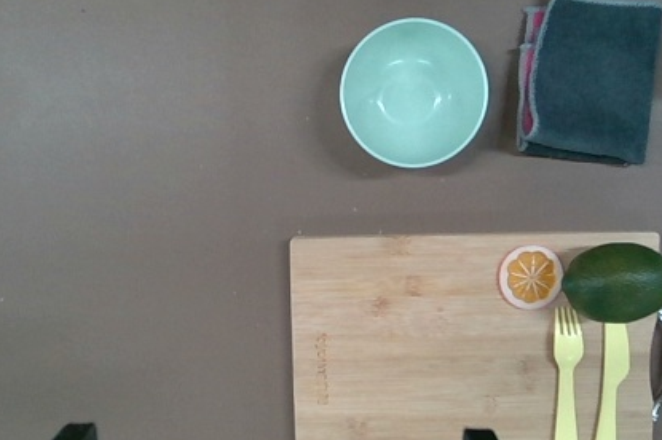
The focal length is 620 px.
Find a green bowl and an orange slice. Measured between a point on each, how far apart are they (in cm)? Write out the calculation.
Green bowl: at (412, 91), depth: about 53.9 cm
Orange slice: at (530, 276), depth: about 54.6 cm
Difference across the image: about 19.4 cm
Depth difference = 54.6 - 53.9 = 0.7 cm
Total distance = sqrt(difference across the image^2 + depth difference^2) = sqrt(19.4^2 + 0.7^2) = 19.4 cm
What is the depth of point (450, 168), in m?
0.56
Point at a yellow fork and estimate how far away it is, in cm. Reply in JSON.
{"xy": [568, 383], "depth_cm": 55.5}
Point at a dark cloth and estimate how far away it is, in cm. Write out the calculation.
Location: (589, 75)
Edges: (519, 68), (655, 86)
Apparent span = sqrt((655 - 519)^2 + (86 - 68)^2) = 137 px
Real span: about 11.8 cm
Distance from the camera = focal length * real span / apparent span = 620 * 11.8 / 137 = 53.4 cm
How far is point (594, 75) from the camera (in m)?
0.53
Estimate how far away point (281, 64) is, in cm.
55.5
